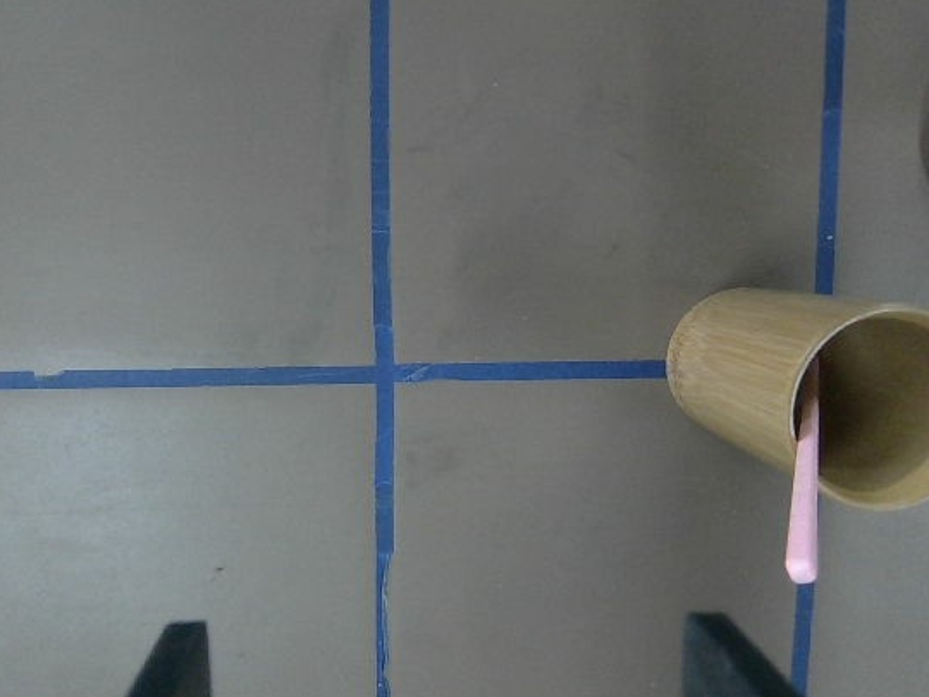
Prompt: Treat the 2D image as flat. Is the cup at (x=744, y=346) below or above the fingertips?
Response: Above

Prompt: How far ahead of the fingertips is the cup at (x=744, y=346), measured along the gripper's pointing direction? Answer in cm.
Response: ~19.6 cm

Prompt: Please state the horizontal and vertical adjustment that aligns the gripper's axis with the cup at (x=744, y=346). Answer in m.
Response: Right 0.147 m; up 0.041 m

